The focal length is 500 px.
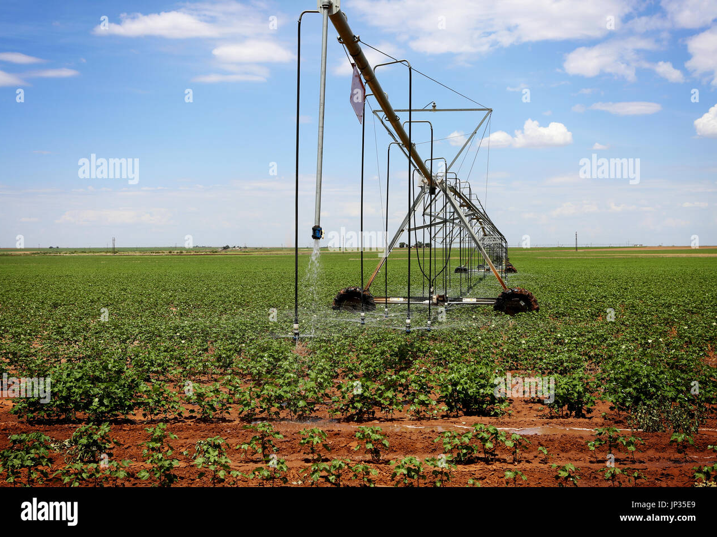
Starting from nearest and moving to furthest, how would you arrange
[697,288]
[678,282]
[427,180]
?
1. [427,180]
2. [697,288]
3. [678,282]

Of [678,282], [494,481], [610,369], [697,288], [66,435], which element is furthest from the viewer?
[678,282]

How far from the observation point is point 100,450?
249 inches

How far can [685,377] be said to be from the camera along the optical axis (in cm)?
884

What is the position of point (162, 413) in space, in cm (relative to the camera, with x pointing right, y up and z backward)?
(-332, -246, -849)

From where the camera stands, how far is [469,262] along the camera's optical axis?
35.5 metres

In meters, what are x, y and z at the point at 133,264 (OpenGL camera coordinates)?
(-35.58, 0.57, -79.48)

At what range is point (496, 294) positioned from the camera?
86.1ft

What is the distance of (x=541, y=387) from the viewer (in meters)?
8.95

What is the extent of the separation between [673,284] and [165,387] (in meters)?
33.9

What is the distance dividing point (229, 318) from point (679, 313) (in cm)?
1631

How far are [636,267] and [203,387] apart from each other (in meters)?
61.8

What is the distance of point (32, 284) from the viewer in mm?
38299

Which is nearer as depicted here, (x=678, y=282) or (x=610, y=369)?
(x=610, y=369)

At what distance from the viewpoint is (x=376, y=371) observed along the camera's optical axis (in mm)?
9898

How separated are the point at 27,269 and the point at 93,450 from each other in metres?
69.1

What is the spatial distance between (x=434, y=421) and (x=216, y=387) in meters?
3.66

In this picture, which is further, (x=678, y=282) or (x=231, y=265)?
(x=231, y=265)

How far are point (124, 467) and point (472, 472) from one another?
416cm

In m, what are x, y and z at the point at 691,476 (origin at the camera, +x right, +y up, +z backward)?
(3.84, -2.40, -5.79)

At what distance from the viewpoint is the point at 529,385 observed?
9.23m

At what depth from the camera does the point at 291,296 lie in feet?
85.1

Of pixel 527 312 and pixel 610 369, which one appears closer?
pixel 610 369
